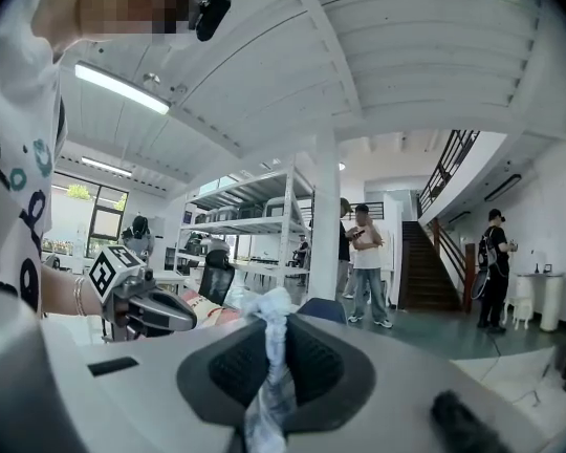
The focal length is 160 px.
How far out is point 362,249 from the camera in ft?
6.735

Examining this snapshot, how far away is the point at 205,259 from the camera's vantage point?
145.9cm

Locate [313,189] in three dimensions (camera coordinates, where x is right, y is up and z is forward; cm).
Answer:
(34.4, 41.7, 173.2)

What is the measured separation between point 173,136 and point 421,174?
326.06 inches

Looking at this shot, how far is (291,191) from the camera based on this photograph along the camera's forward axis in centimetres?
127.3

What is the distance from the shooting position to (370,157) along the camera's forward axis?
634.9 centimetres

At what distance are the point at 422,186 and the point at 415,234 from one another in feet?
8.311

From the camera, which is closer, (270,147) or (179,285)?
(179,285)

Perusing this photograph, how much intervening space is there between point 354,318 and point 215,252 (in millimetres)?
2091

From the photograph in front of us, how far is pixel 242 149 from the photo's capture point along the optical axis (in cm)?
262.8

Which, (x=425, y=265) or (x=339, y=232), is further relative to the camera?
(x=425, y=265)

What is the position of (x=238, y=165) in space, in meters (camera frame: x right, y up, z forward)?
(-0.788, 1.099, 2.686)

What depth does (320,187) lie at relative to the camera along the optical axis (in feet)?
5.404

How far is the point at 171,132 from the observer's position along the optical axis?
83.22 inches

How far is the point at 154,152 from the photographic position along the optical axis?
258.3 cm

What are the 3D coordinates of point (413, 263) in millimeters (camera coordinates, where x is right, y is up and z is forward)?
(3422, -927, 3385)

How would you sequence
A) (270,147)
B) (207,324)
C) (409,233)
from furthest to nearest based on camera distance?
(409,233) > (270,147) > (207,324)

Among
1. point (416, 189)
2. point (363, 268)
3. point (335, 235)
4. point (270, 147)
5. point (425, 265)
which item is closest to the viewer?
point (335, 235)

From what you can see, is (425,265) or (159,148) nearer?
(159,148)

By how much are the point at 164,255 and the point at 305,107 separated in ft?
17.618

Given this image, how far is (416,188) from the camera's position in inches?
218.30

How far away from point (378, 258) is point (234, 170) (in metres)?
2.776

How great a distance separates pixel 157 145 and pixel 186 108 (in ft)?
4.152
